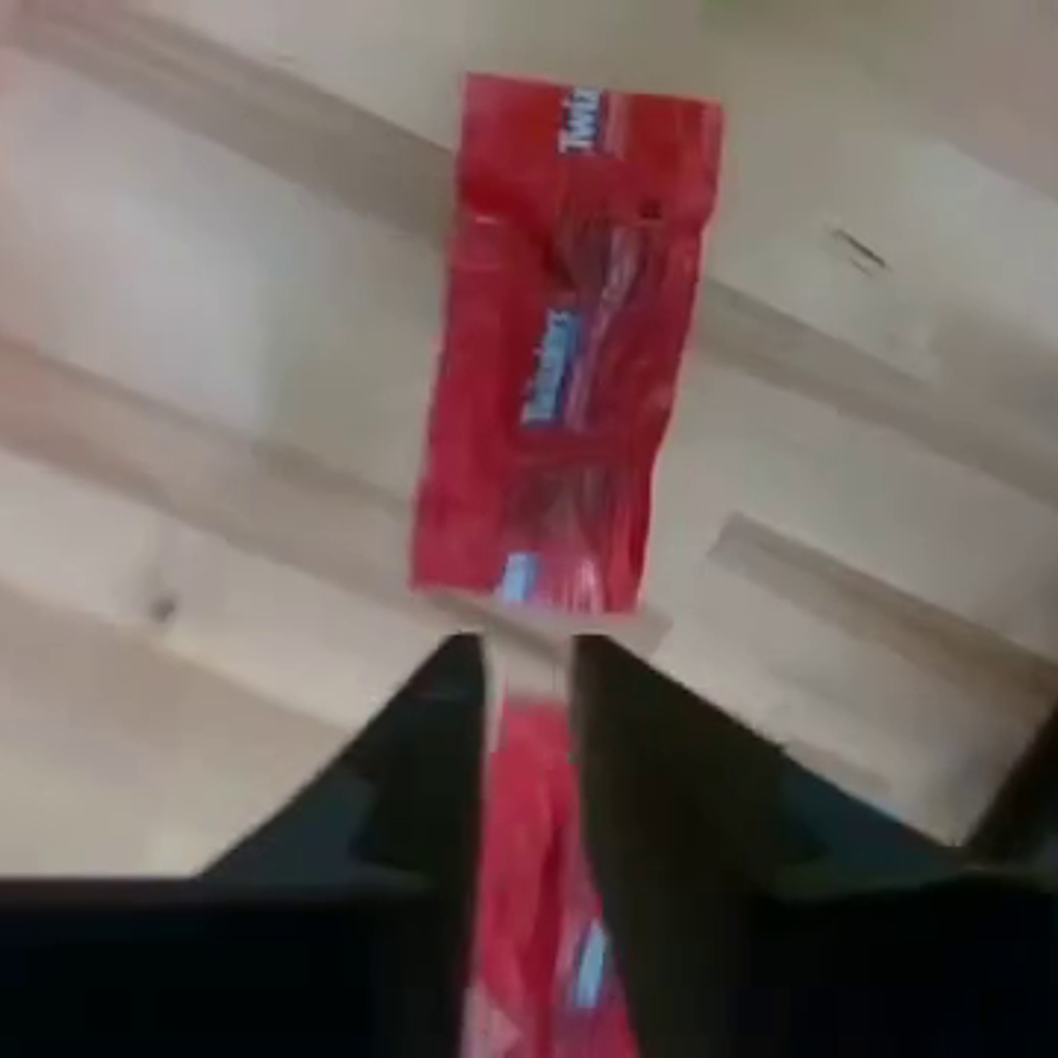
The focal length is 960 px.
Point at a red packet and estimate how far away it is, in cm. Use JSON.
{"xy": [589, 163], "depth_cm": 18.7}
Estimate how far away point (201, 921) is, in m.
0.034
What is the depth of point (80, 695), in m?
0.232
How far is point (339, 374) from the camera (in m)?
0.209
